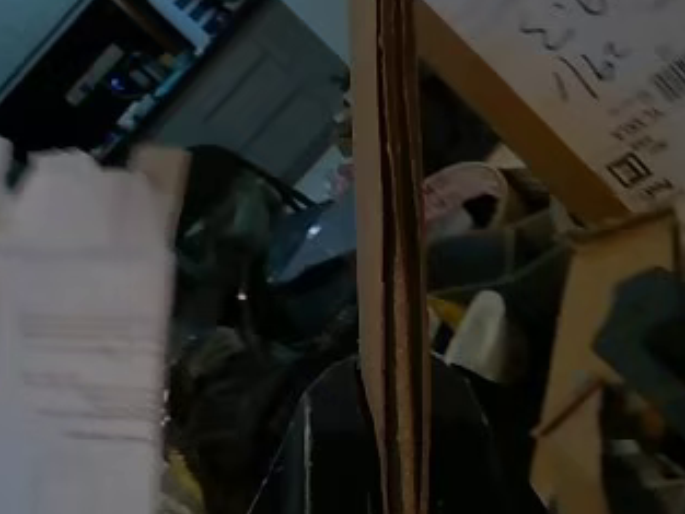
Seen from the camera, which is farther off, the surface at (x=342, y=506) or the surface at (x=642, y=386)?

It's the surface at (x=642, y=386).

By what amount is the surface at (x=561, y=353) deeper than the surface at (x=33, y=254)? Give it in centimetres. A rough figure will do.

The surface at (x=561, y=353) is 10cm farther back.

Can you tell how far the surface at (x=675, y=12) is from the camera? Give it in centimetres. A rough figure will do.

The camera is 31cm from the surface at (x=675, y=12).

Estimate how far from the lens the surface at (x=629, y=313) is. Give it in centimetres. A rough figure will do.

Close to 29cm.

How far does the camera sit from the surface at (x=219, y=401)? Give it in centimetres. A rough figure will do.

The camera is 51cm from the surface at (x=219, y=401).

